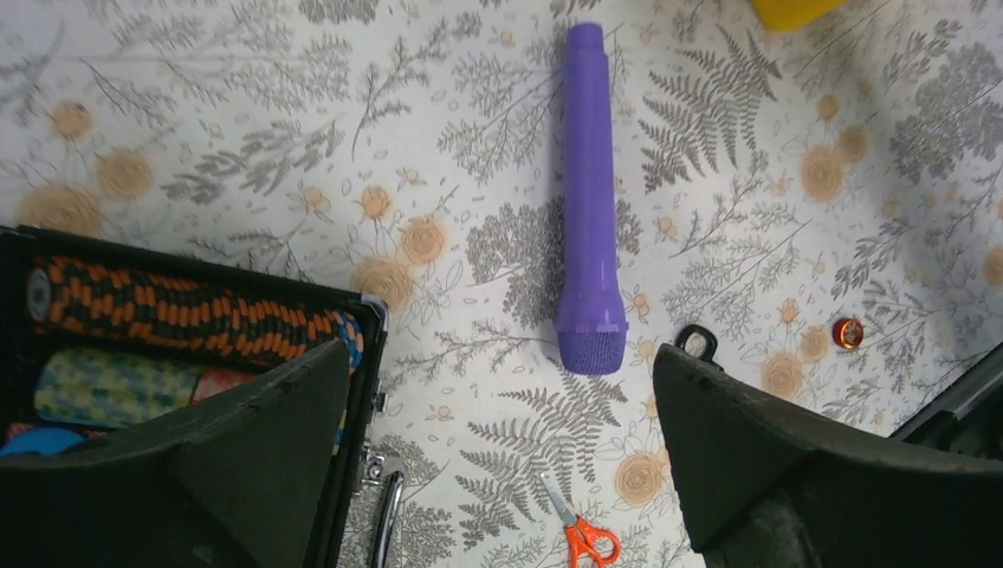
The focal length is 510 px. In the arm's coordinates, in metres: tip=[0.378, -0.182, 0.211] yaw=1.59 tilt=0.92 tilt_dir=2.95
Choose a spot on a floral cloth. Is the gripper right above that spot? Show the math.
Floral cloth: at (297, 139)
Spot straight below the gripper: (424, 323)
Gap right in the picture: about -0.080 m
Gap up in the picture: about 0.116 m
Picture right, in the arm's axes = (cos(yaw), sin(yaw)) = (cos(1.59), sin(1.59)) = (-0.019, 1.000)
Picture up, in the arm's axes = (-sin(yaw), cos(yaw)) = (-1.000, -0.019)
Move = gap right * picture right + gap up * picture up = -0.080 * (-0.019, 1.000) + 0.116 * (-1.000, -0.019) = (-0.114, -0.082) m
Target = tip + move = (0.378, -0.182) + (-0.114, -0.082) = (0.264, -0.264) m
Length of the move = sqrt((-0.114)^2 + (-0.082)^2) = 0.140 m
Lined up (within 0.02 m)? 0.140 >= 0.02, so no
